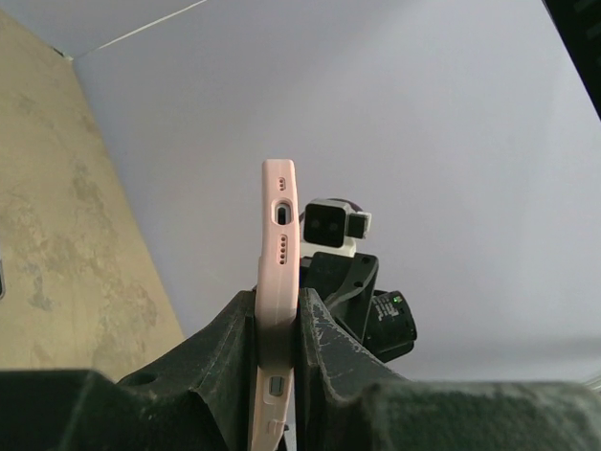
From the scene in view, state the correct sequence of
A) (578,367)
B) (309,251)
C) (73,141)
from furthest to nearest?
(578,367)
(73,141)
(309,251)

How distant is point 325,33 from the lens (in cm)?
83.2

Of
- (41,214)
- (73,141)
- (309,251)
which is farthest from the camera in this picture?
(73,141)

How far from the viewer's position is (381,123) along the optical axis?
822 mm

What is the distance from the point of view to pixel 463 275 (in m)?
0.806

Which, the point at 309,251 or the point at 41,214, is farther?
the point at 41,214

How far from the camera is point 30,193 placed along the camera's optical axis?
49.8 centimetres

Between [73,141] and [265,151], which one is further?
[265,151]

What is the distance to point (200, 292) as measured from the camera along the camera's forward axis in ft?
2.689

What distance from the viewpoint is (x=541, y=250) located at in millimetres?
802

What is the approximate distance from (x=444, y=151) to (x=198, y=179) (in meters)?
0.494

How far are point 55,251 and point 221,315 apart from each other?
476mm

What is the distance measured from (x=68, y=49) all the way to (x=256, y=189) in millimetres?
462

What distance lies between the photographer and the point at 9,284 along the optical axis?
40.1 cm

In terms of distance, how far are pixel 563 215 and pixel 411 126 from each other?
0.346 meters

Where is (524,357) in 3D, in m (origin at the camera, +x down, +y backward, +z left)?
(0.258, -0.797, -0.439)

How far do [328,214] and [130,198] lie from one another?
1.848ft

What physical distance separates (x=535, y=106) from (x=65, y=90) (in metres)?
0.888

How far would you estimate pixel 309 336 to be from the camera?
97mm

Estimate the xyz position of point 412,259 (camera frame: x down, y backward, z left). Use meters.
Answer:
(0.066, -0.810, -0.221)

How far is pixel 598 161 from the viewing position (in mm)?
805

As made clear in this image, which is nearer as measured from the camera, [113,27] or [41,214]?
[41,214]

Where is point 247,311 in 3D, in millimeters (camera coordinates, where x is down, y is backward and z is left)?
(24, -115, 15)
